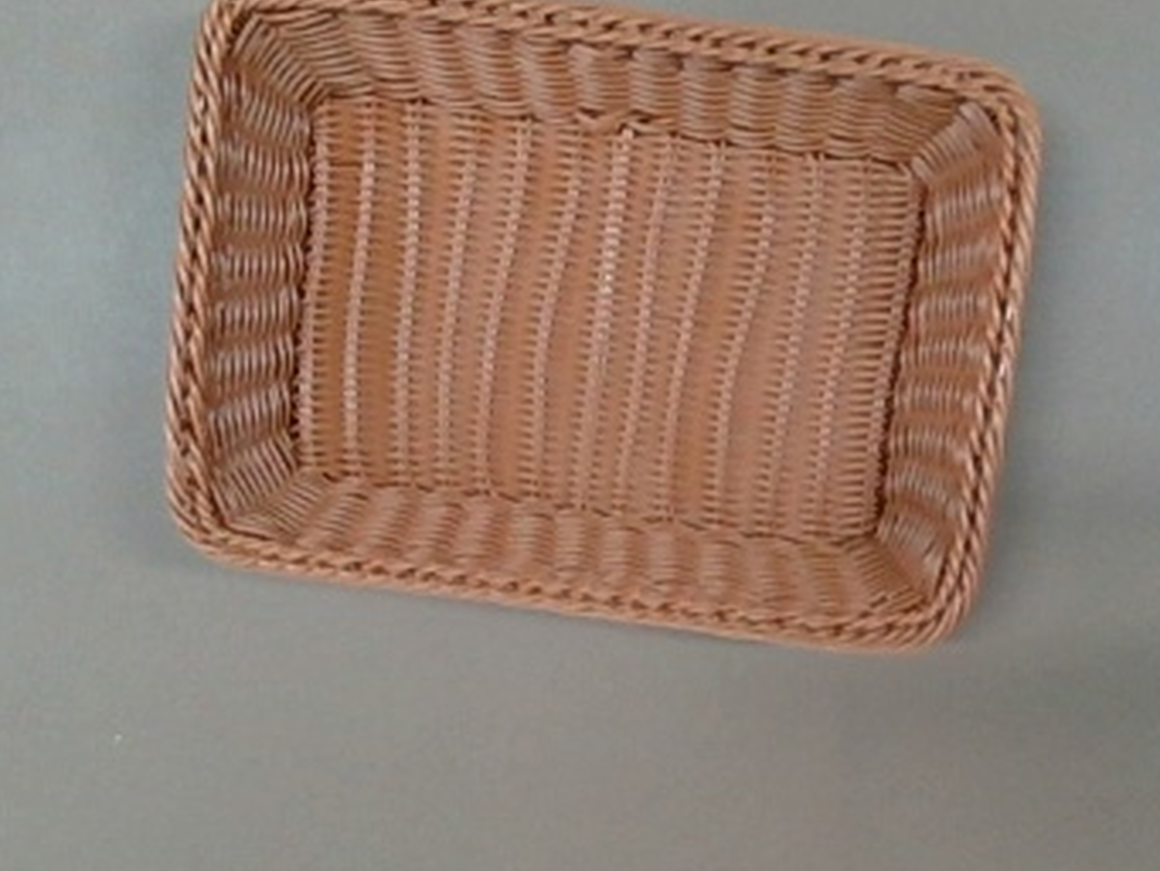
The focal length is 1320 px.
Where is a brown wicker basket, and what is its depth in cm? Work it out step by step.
Pixel: (586, 311)
Endpoints: (180, 252), (1012, 368)
Size in pixels = √((1012 - 180)² + (368 - 252)²) = 840 px
Physical size ≈ 34.5 cm
Depth = focal length · physical size / size in pixels = 1320 · 34.5 / 840 = 54.2 cm
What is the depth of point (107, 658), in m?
0.623
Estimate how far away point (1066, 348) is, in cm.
60.2
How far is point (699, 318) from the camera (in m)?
0.598
